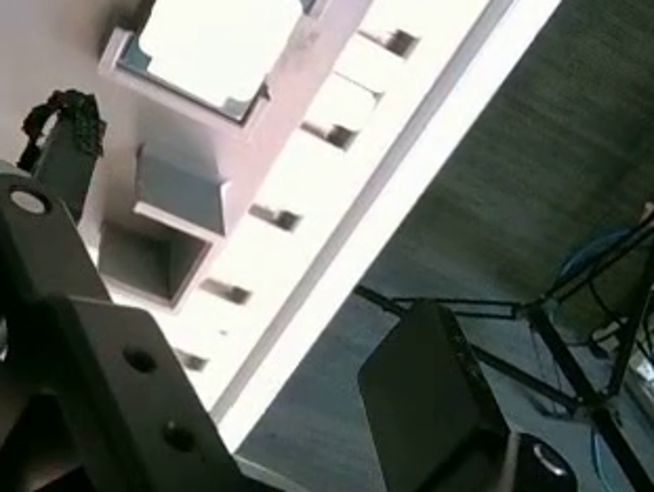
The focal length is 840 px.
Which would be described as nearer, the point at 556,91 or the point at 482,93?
the point at 482,93

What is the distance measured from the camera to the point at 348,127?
318 millimetres

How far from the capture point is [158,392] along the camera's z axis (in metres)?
0.083

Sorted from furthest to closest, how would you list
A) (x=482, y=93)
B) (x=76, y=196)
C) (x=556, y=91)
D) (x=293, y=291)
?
(x=556, y=91), (x=293, y=291), (x=482, y=93), (x=76, y=196)

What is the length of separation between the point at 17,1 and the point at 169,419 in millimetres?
228

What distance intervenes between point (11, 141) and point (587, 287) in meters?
1.196

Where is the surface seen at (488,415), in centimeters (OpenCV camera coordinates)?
(2.5, 2.6, 13.4)

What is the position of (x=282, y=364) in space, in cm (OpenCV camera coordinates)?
(-2.0, 5.3, 36.9)

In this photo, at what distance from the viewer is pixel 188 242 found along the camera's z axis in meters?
0.300

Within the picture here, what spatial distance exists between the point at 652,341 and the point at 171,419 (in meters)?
1.379

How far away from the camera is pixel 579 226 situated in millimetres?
1393

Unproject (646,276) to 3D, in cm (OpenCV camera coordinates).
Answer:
(41.4, 4.2, 116.8)

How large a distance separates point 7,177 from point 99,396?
0.046 meters

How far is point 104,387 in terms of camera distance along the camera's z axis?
7.9cm

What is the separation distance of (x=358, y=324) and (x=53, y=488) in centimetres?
136.2

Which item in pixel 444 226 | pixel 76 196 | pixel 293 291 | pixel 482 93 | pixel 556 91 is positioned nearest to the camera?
pixel 76 196

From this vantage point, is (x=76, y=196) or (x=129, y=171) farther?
(x=129, y=171)

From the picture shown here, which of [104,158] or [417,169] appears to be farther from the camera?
[417,169]

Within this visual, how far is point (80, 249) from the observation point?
0.105 m

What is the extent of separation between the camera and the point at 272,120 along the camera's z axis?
304 mm

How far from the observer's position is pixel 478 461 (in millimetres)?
131

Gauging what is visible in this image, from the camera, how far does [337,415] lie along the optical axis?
153.6 centimetres

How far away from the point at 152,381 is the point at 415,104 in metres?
0.247
